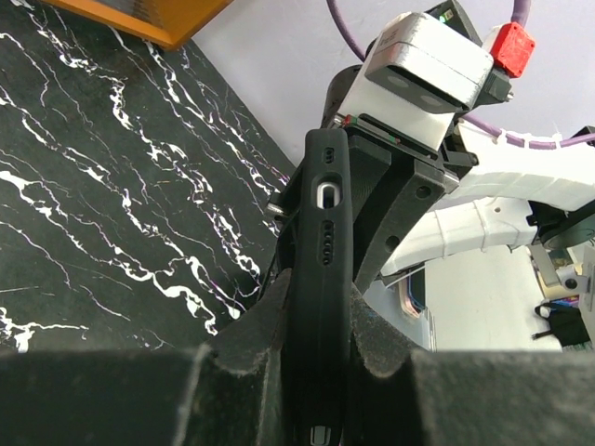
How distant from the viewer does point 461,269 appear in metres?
3.04

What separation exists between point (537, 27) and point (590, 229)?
1.086 feet

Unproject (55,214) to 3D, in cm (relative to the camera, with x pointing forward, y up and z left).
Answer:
(35.7, 0.8, 20.8)

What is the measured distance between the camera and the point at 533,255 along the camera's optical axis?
839 millimetres

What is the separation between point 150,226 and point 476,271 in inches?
116.67

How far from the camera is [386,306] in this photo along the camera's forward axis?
2.688 ft

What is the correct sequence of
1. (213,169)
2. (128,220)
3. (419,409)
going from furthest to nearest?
(213,169) → (128,220) → (419,409)

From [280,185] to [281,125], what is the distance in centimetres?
12.2

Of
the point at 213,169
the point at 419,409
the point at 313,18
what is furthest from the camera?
the point at 313,18

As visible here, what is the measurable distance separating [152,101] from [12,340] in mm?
319

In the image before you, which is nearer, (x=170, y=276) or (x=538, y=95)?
(x=170, y=276)

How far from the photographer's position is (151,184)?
1.496ft

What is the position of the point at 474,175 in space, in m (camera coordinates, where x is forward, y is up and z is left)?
(0.339, 0.042, -0.154)

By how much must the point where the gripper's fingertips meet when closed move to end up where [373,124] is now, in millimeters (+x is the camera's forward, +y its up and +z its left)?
(55, 70, -32)

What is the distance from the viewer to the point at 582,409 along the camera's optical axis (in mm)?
30

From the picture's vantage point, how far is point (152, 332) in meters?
0.39

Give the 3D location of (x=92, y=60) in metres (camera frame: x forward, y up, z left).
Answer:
(0.458, 0.180, 0.227)

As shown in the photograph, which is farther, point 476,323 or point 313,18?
point 476,323

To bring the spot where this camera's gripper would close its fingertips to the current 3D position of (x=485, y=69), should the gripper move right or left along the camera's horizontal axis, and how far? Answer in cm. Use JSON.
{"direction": "right", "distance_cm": 7.1}

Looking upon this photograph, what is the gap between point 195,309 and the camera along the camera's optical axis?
17.21 inches

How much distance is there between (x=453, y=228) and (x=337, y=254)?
43.7 cm

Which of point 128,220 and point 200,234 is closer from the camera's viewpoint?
point 128,220

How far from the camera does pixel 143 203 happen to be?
0.44 meters

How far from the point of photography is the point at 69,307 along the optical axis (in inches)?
13.23

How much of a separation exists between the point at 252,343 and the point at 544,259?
0.93 m

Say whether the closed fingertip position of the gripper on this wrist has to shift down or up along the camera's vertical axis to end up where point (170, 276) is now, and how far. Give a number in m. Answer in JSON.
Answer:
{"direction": "down", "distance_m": 0.037}

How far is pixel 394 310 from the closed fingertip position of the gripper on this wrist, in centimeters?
74.7
